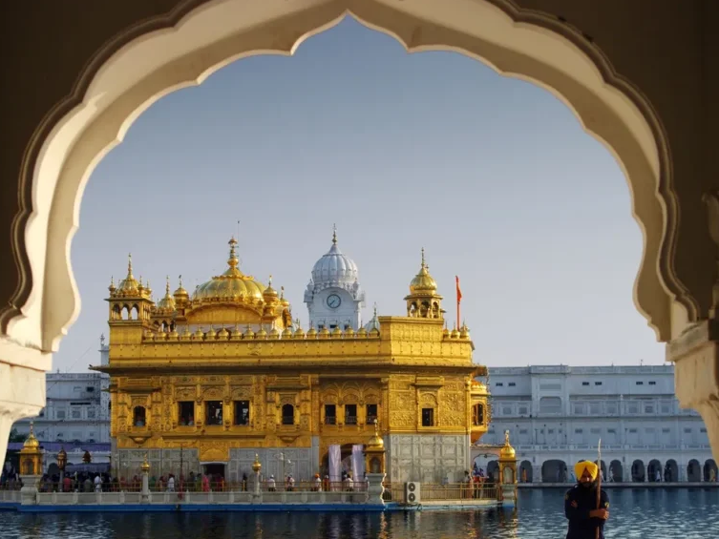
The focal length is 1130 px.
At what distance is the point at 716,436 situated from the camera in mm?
3818

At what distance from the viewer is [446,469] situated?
28.0 m

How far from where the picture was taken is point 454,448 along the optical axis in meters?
28.0

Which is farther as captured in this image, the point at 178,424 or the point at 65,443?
the point at 65,443

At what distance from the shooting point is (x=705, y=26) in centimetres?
370

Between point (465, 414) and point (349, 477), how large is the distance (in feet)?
11.0

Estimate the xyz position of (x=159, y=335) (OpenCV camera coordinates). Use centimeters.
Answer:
(-519, 171, 2930)

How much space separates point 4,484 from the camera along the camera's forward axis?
98.5ft

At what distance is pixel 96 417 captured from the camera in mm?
58478

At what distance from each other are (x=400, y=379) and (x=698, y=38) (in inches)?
973

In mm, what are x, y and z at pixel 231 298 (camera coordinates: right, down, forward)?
(-3538, 793, 31183)

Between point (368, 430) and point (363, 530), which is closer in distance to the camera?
point (363, 530)

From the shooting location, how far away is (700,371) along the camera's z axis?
3.72 metres

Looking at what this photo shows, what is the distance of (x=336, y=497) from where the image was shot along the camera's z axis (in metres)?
25.7

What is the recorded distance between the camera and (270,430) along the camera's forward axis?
28217 mm

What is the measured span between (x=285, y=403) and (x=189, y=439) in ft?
8.49

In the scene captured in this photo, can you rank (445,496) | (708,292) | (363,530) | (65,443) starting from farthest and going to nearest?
(65,443), (445,496), (363,530), (708,292)

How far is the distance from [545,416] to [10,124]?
54929 millimetres

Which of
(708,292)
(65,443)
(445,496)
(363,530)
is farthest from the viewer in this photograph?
(65,443)

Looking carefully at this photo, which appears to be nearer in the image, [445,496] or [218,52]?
[218,52]

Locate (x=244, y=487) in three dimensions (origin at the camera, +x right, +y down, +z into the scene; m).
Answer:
(-2.77, 5.28, 27.23)

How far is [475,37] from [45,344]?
1.96m

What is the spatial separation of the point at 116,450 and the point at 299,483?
16.0 feet
